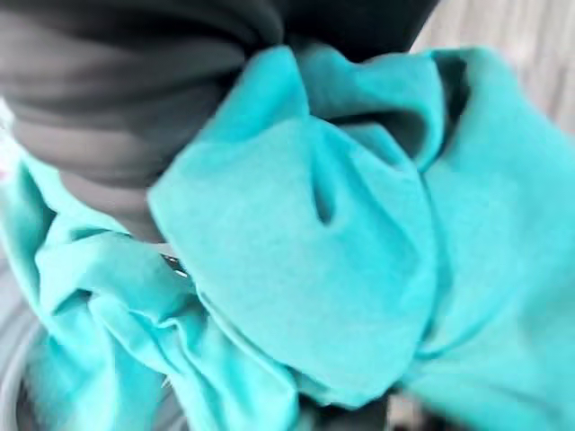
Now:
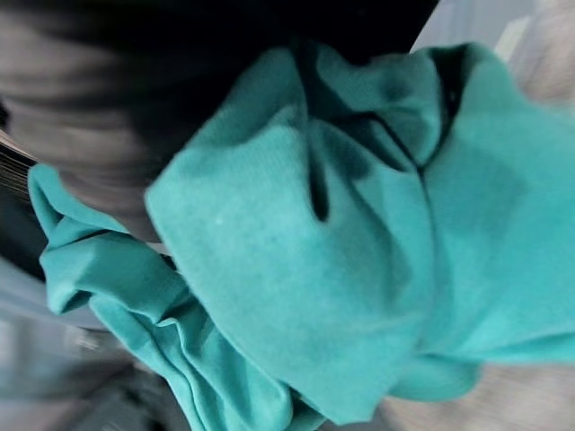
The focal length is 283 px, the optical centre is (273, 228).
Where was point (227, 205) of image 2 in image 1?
moved
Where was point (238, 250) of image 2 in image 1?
moved
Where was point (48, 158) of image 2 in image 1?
on the gripper
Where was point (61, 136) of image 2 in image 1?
moved
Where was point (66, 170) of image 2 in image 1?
on the gripper
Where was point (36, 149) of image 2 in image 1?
on the gripper
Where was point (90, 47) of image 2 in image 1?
on the gripper
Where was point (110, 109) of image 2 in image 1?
on the gripper
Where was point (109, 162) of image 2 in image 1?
on the gripper
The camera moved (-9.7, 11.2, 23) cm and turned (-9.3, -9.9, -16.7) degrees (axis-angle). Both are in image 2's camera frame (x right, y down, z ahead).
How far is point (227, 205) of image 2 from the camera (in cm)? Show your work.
Match in image 1: it moved, so can't triangulate
Depth ≈ 5.4 cm
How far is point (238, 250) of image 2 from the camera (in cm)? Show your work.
Match in image 1: it moved, so can't triangulate
Depth ≈ 5.6 cm
